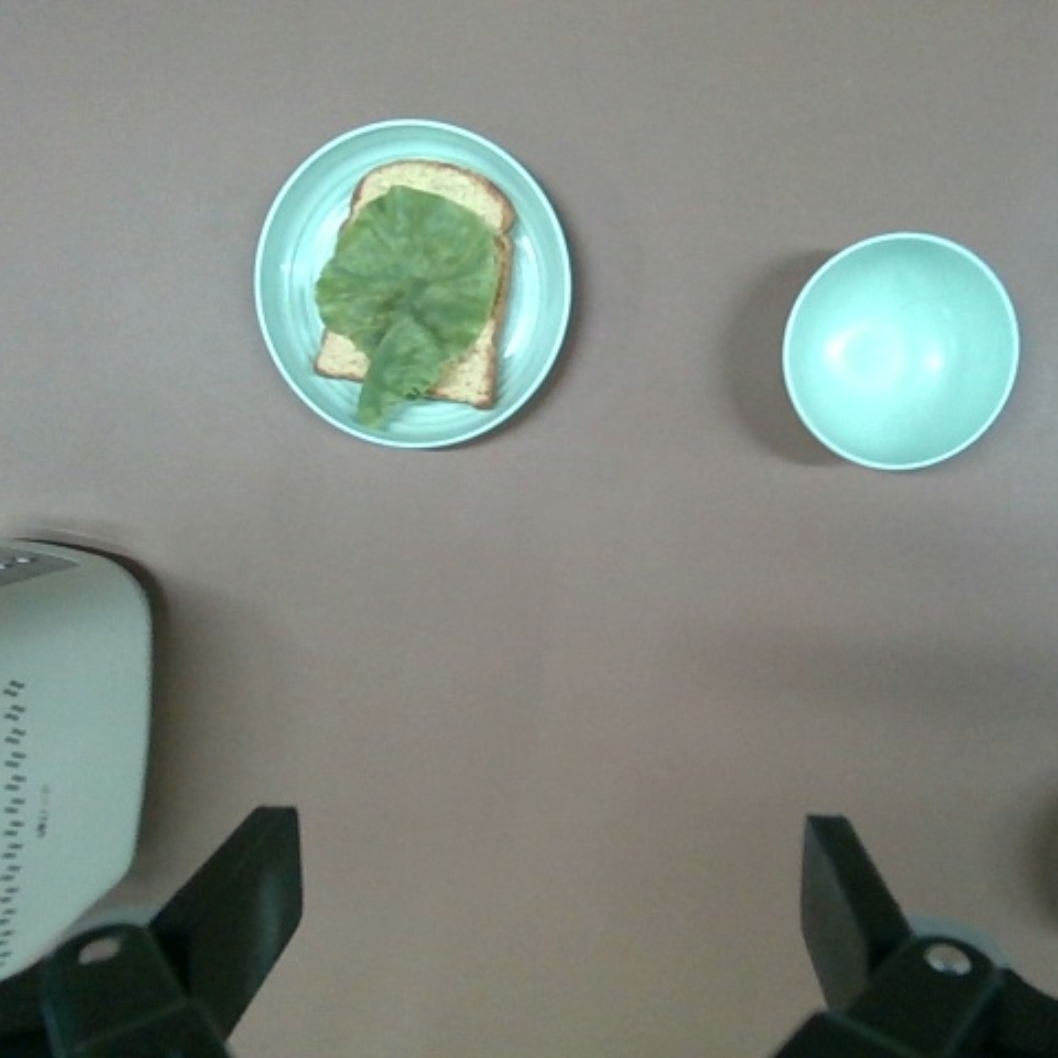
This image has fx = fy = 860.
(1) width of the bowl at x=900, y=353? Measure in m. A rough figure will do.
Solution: 0.13 meters.
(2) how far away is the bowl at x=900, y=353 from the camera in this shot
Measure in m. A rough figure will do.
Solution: 0.54 meters.
